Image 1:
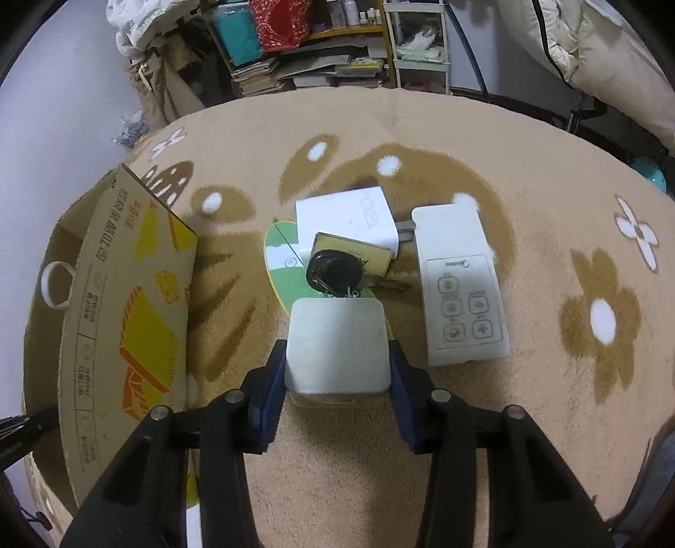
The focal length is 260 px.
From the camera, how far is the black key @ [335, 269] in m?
0.144m
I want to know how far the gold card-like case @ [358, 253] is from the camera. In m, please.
0.147m
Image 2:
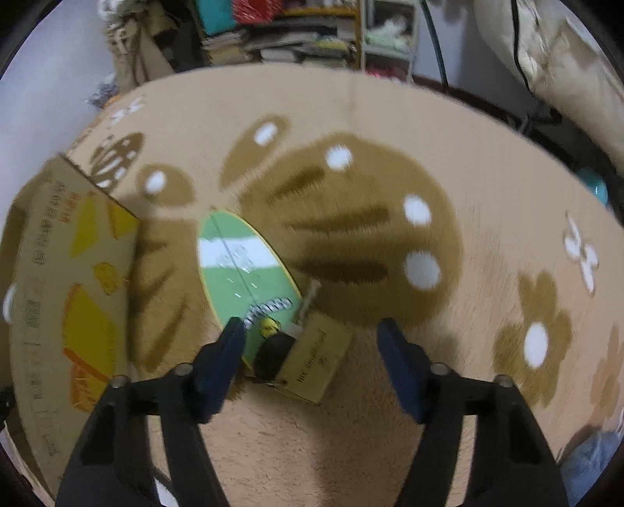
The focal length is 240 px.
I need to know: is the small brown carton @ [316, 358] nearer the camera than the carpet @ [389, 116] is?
Yes
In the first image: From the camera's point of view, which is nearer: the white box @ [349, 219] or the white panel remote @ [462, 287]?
The white panel remote
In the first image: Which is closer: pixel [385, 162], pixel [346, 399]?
Pixel [346, 399]
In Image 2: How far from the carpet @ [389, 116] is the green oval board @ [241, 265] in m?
0.200m
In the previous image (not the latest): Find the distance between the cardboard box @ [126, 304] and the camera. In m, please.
0.122m
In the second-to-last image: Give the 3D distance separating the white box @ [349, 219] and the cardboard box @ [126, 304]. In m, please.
0.153m
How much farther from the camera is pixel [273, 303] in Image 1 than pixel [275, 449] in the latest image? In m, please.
0.065m
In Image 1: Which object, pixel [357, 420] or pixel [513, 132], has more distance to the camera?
Pixel [513, 132]
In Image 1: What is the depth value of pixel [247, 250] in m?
0.203m
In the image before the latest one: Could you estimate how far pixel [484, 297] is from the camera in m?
0.132m
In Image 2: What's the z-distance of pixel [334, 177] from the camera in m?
0.173m
